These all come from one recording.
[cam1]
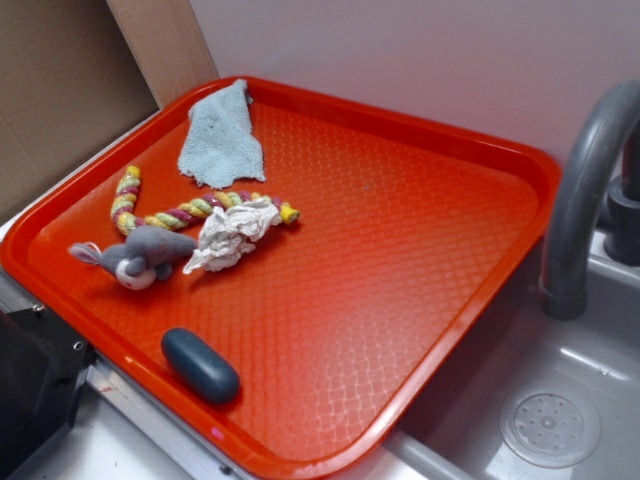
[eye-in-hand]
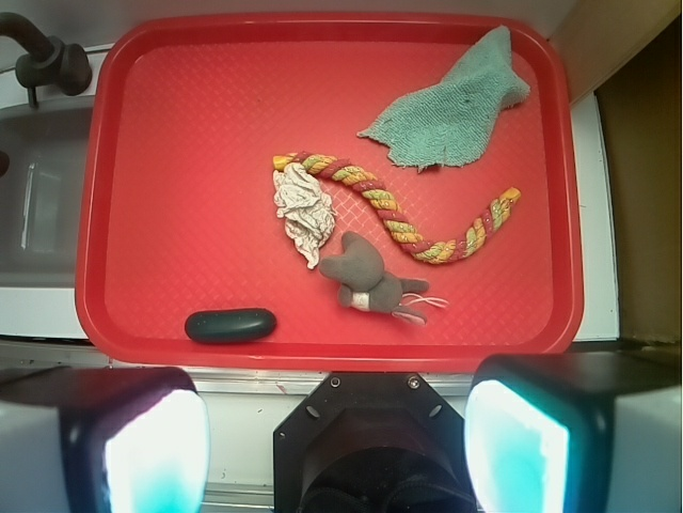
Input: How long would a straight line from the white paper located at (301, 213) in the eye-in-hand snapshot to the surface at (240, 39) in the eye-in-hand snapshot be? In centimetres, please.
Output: 17.6
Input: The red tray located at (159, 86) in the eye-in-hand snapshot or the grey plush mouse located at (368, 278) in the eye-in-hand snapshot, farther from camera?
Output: red tray
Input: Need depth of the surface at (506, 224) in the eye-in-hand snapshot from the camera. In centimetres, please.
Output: 28.2
